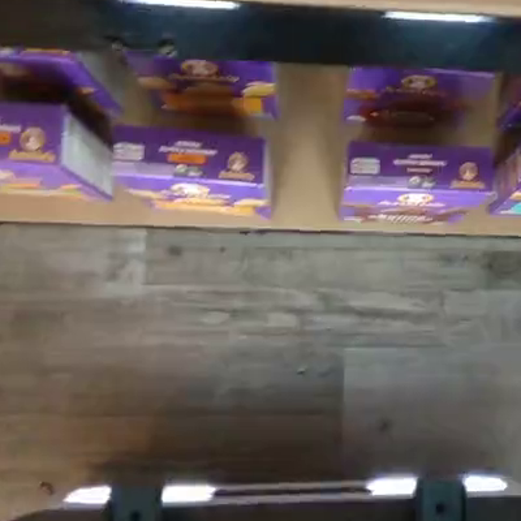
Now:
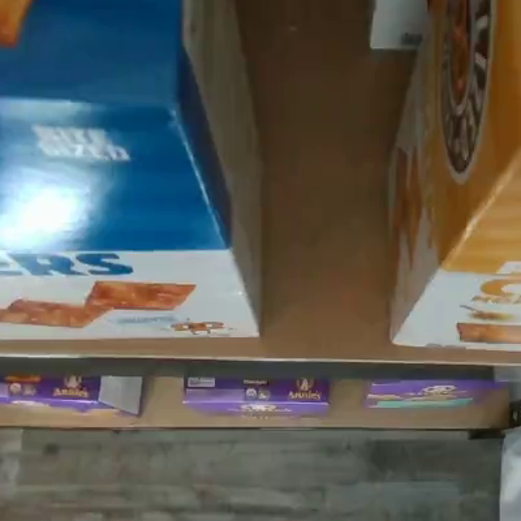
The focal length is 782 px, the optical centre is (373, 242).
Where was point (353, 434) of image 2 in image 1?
[471, 244]
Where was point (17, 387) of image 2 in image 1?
[182, 168]
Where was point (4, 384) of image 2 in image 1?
[169, 165]
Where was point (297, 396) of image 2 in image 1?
[460, 185]
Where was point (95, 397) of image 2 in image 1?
[260, 180]
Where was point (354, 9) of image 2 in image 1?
out of view
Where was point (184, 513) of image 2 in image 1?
[307, 314]
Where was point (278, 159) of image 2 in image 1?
out of view
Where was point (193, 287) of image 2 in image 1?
out of view
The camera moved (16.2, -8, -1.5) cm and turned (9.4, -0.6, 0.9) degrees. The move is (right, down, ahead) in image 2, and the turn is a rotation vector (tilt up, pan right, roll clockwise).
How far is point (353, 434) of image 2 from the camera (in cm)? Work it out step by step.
Same point in image 1: (471, 244)
Lens distortion: small
Corrected for the turn = (471, 244) rotated by (-9.4, 0.6, -0.9) degrees = (482, 372)
Shift in x = 482 - 353 = 129 px
Pixels from centre = 482 - 373 = 109 px
Depth = (focal length * move right - pixels from centre * move ahead) / shift = (782 * 16.2 - 109 * (-1.5)) / 129 = (12668.4 - (-163.5)) / 129 = 12831.9 / 129 = 99.5 cm
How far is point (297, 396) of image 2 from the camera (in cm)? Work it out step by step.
Same point in image 1: (460, 185)
Lens distortion: small
Corrected for the turn = (460, 185) rotated by (-9.4, 0.6, -0.9) degrees = (469, 312)
Shift in x = 469 - 297 = 172 px
Pixels from centre = 469 - 373 = 96 px
Depth = (focal length * move right - pixels from centre * move ahead) / shift = (782 * 16.2 - 96 * (-1.5)) / 172 = (12668.4 - (-144)) / 172 = 12812.4 / 172 = 74.5 cm
